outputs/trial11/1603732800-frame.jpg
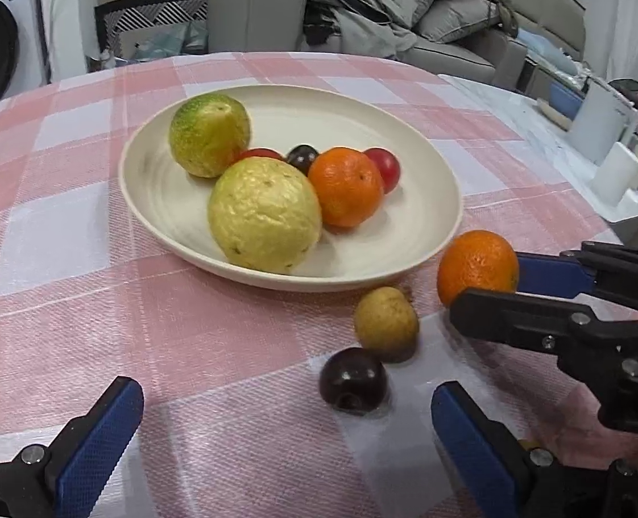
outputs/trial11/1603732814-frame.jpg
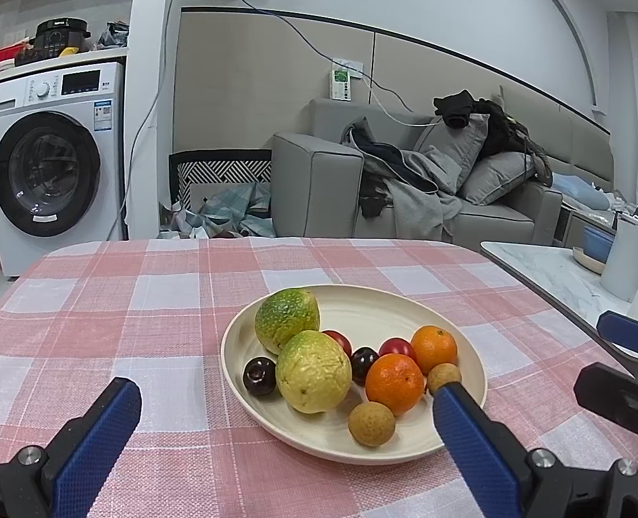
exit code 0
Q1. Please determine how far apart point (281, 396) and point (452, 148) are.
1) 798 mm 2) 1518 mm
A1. 2)

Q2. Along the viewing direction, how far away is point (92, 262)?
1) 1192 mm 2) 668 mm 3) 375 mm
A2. 3)

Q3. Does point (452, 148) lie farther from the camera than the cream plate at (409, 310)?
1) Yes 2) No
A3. 1)

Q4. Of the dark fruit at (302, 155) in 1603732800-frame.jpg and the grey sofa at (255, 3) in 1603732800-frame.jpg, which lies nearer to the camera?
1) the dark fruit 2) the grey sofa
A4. 1)

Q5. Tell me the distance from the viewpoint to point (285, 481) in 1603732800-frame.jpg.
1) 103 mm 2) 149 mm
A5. 1)

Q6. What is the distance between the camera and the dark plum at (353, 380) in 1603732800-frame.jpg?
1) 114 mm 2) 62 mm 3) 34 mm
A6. 1)

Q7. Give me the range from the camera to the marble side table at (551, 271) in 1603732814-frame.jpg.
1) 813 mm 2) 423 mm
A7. 1)

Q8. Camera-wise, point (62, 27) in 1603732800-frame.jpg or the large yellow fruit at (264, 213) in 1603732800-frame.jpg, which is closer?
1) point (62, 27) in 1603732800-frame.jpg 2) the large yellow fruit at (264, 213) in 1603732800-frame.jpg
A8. 2)

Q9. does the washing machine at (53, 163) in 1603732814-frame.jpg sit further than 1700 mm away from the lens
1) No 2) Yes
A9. 1)

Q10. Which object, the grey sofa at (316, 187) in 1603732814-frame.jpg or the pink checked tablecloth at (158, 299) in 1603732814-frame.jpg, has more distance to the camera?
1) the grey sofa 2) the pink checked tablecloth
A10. 1)

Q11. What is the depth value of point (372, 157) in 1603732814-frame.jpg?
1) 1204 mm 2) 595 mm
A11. 1)

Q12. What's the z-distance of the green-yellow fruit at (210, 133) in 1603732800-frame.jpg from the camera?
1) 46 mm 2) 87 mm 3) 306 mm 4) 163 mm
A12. 4)

